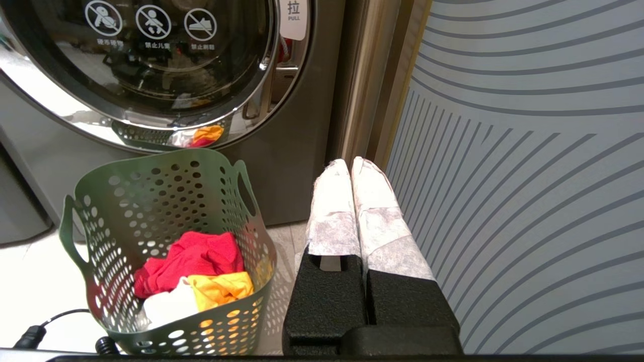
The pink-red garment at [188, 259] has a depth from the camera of 0.672 m.
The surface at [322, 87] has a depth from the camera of 0.704 m.
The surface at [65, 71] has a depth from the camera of 0.557 m.
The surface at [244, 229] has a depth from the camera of 0.662 m.
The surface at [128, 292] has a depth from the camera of 0.640 m.
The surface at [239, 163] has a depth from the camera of 0.605 m.
